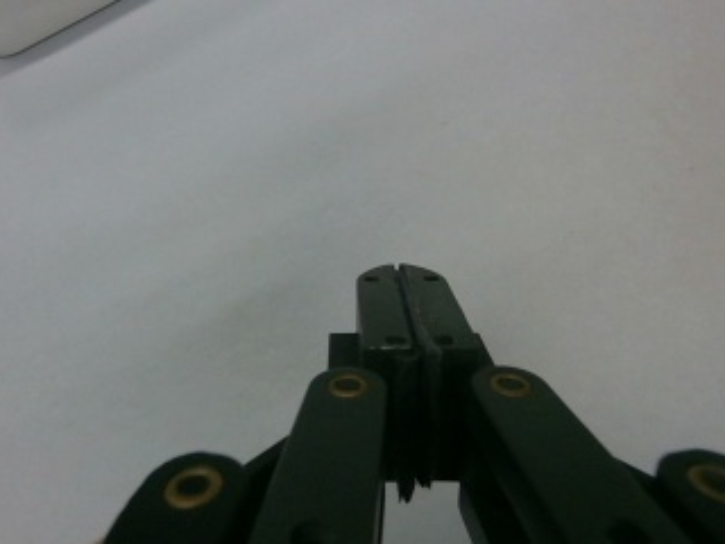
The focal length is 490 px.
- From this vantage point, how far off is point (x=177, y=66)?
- 0.180 m
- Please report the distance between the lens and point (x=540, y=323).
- 0.143 m
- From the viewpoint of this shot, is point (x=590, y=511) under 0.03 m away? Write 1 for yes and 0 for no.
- 0
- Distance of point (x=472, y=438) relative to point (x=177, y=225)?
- 0.120 m
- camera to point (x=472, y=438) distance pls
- 0.074 m
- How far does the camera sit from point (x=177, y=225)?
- 0.158 m
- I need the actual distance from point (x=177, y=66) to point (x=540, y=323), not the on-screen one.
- 0.155 m
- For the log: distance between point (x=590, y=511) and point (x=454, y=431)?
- 0.031 m
